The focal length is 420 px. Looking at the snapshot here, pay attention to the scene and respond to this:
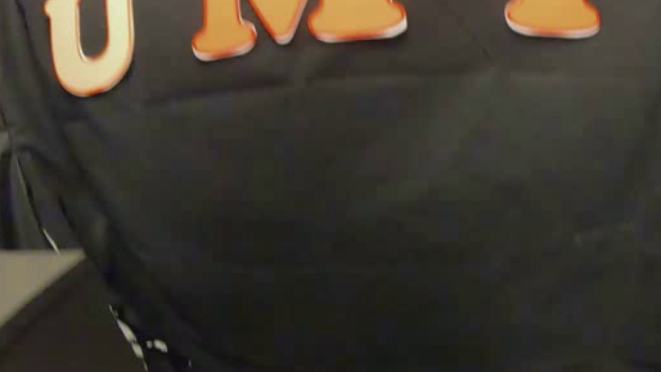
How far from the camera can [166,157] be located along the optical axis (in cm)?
80.8

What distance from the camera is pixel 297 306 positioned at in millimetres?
871

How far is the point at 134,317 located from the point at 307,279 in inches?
26.04

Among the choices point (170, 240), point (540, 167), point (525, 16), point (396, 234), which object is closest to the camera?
point (525, 16)

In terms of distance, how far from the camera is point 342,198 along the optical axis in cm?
75.4

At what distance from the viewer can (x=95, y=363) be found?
10.50 inches

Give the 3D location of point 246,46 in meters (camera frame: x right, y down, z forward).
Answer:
(-0.160, -0.279, 0.686)

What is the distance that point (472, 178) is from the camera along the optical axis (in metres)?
0.692

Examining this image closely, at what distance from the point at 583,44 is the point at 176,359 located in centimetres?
139.7

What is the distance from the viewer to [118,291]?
1.069 metres

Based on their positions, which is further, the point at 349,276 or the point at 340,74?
the point at 349,276

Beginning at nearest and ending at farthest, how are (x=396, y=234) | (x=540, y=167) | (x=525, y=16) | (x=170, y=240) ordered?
(x=525, y=16) < (x=540, y=167) < (x=396, y=234) < (x=170, y=240)

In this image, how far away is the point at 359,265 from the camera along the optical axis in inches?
31.34

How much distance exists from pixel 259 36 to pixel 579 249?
756 mm

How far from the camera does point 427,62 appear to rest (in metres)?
0.644

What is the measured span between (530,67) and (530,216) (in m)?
0.313

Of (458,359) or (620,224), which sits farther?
(458,359)

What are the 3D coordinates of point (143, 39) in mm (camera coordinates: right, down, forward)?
(-392, -334, 716)

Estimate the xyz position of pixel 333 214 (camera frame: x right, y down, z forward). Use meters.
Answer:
(0.005, 0.059, 0.768)

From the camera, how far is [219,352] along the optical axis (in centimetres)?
101.4

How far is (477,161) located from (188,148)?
54.7 centimetres

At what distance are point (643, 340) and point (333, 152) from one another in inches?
35.47

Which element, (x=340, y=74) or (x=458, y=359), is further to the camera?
(x=458, y=359)
